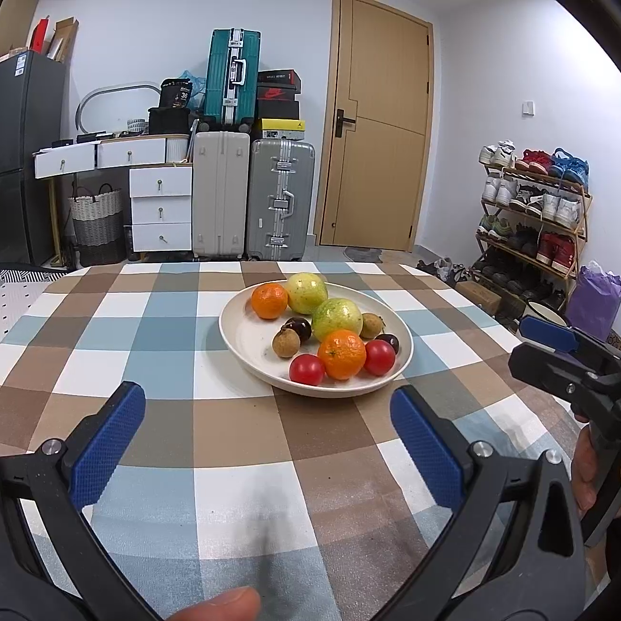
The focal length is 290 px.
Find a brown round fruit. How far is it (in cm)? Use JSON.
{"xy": [286, 341], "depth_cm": 26.2}
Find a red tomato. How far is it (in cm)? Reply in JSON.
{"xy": [307, 369], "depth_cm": 22.3}
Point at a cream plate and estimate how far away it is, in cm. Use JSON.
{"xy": [249, 335], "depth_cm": 30.0}
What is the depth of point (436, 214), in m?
2.024
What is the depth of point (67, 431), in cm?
16.7
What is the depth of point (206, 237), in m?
1.575
